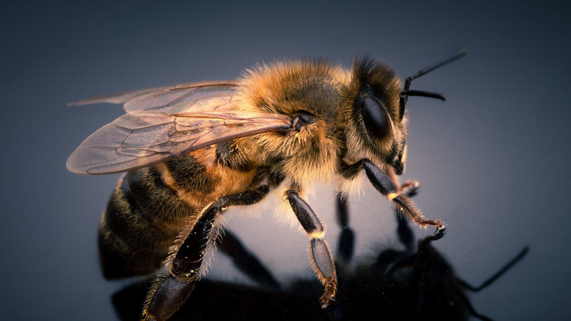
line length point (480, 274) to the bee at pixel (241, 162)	9 mm.
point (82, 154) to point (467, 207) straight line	12 mm.
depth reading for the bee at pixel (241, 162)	24 mm.
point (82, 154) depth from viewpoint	22 mm.
